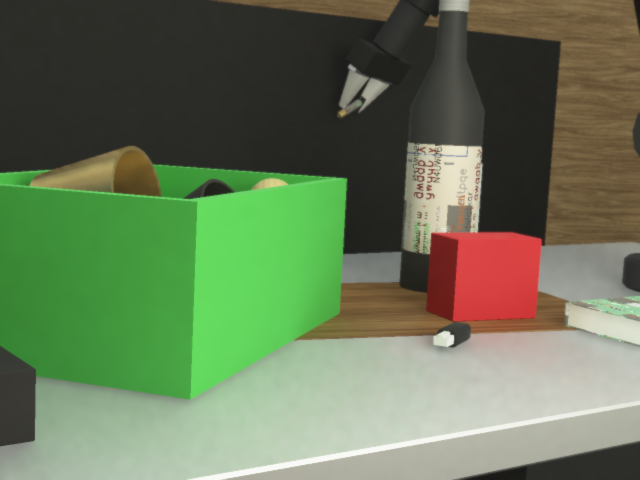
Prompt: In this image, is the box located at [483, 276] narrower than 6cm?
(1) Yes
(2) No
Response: 2

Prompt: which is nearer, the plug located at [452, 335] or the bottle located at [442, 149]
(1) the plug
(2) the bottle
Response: 1

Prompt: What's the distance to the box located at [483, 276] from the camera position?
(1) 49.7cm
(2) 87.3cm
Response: 2

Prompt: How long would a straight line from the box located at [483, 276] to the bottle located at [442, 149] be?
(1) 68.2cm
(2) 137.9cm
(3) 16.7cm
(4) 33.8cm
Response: 3

